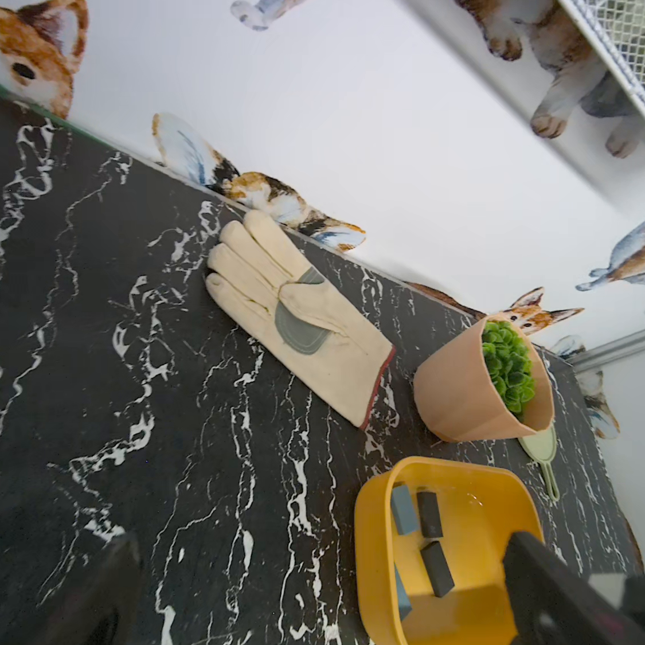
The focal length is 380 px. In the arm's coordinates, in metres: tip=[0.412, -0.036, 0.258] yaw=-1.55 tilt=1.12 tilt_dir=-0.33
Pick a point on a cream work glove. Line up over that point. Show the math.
Cream work glove: at (268, 288)
Going straight down, the gripper lands at: (124, 571)
Offset right in the image ≈ 0.079 m
Offset up in the image ≈ 0.254 m
Image right, in the arm's axes = (cos(yaw), sin(yaw)) = (cos(-1.55), sin(-1.55)) = (0.021, -1.000)
Image up, in the arm's axes = (-sin(yaw), cos(yaw)) = (1.000, 0.021)
Move = offset right · image right + offset up · image up = 0.079 · (0.021, -1.000) + 0.254 · (1.000, 0.021) = (0.256, -0.074) m
Goal = tip + move = (0.412, -0.036) + (0.256, -0.074) = (0.668, -0.110) m
Length of the move = √(0.256² + (-0.074)²) = 0.266 m
Lined up already (within 0.02 m)? 0.266 ≥ 0.02, so no
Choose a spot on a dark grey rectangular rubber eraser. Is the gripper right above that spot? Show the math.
Dark grey rectangular rubber eraser: at (432, 552)
Going straight down, the gripper lands at: (124, 571)
Offset right in the image ≈ 0.298 m
Offset up in the image ≈ 0.019 m
Image right, in the arm's axes = (cos(yaw), sin(yaw)) = (cos(-1.55), sin(-1.55)) = (0.021, -1.000)
Image up, in the arm's axes = (-sin(yaw), cos(yaw)) = (1.000, 0.021)
Move = offset right · image right + offset up · image up = 0.298 · (0.021, -1.000) + 0.019 · (1.000, 0.021) = (0.025, -0.298) m
Goal = tip + move = (0.412, -0.036) + (0.025, -0.298) = (0.437, -0.334) m
Length of the move = √(0.025² + (-0.298)²) = 0.299 m
Lined up (within 0.02 m)? 0.299 ≥ 0.02, so no
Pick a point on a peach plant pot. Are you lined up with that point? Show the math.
Peach plant pot: at (462, 411)
Going straight down, the gripper lands at: (124, 571)
Offset right in the image ≈ 0.307 m
Offset up in the image ≈ 0.151 m
Image right, in the arm's axes = (cos(yaw), sin(yaw)) = (cos(-1.55), sin(-1.55)) = (0.021, -1.000)
Image up, in the arm's axes = (-sin(yaw), cos(yaw)) = (1.000, 0.021)
Move = offset right · image right + offset up · image up = 0.307 · (0.021, -1.000) + 0.151 · (1.000, 0.021) = (0.157, -0.304) m
Goal = tip + move = (0.412, -0.036) + (0.157, -0.304) = (0.569, -0.340) m
Length of the move = √(0.157² + (-0.304)²) = 0.342 m
Lined up (within 0.02 m)? 0.342 ≥ 0.02, so no
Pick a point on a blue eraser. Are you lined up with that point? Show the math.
Blue eraser: at (405, 517)
Going straight down, the gripper lands at: (124, 571)
Offset right in the image ≈ 0.264 m
Offset up in the image ≈ 0.050 m
Image right, in the arm's axes = (cos(yaw), sin(yaw)) = (cos(-1.55), sin(-1.55)) = (0.021, -1.000)
Image up, in the arm's axes = (-sin(yaw), cos(yaw)) = (1.000, 0.021)
Move = offset right · image right + offset up · image up = 0.264 · (0.021, -1.000) + 0.050 · (1.000, 0.021) = (0.056, -0.263) m
Goal = tip + move = (0.412, -0.036) + (0.056, -0.263) = (0.468, -0.299) m
Length of the move = √(0.056² + (-0.263)²) = 0.269 m
Lined up (within 0.02 m)? 0.269 ≥ 0.02, so no
